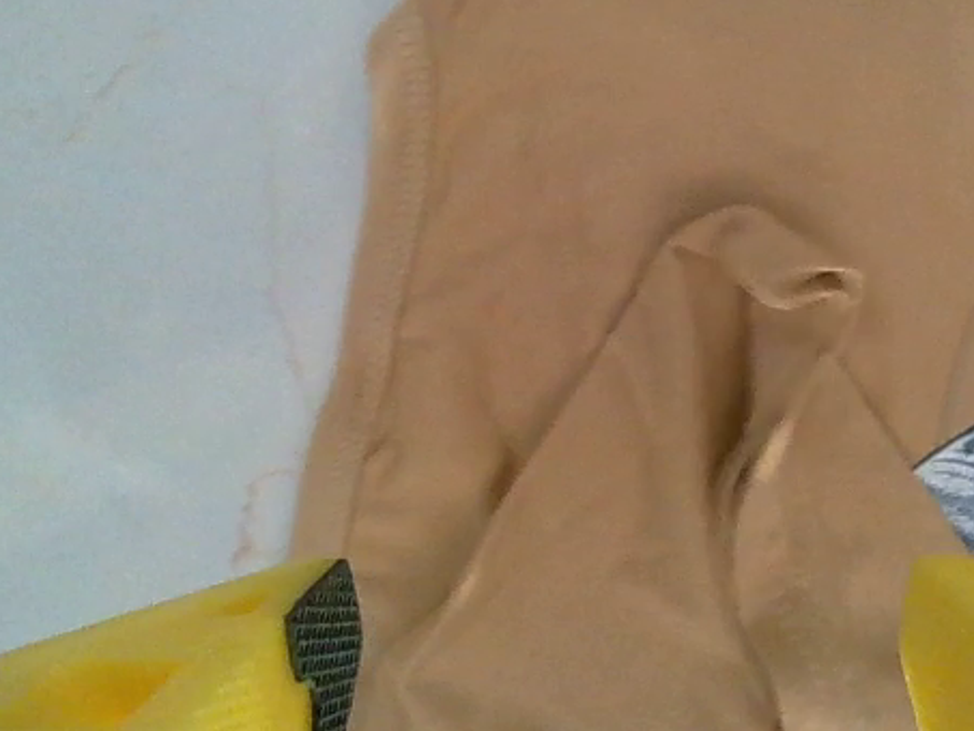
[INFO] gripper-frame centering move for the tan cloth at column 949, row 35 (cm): right: 7.1, then up: 4.2
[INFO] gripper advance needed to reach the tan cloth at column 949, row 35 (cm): 12.2
